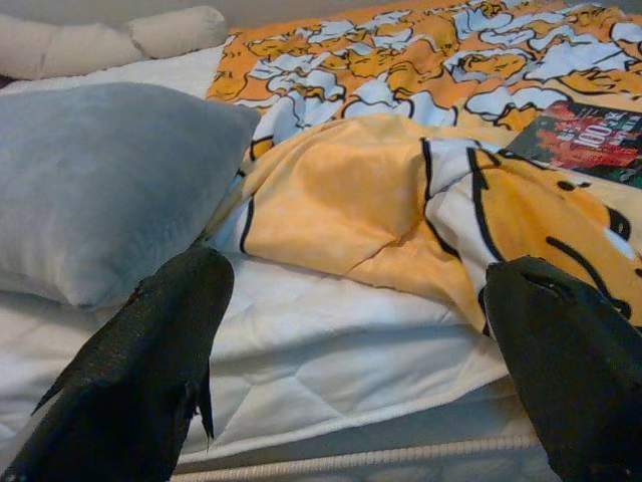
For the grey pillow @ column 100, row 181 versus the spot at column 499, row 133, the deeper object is the spot at column 499, row 133.
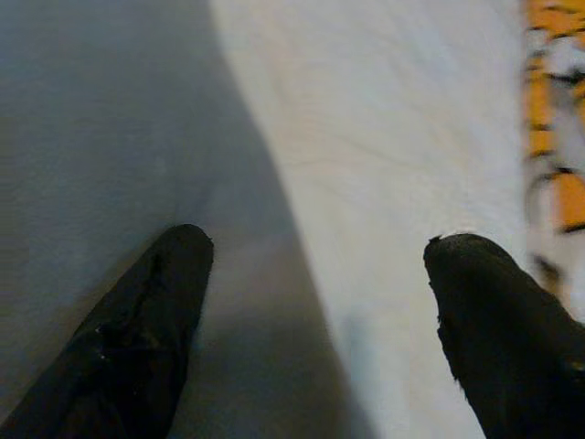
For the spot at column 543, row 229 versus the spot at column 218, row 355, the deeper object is the spot at column 543, row 229.
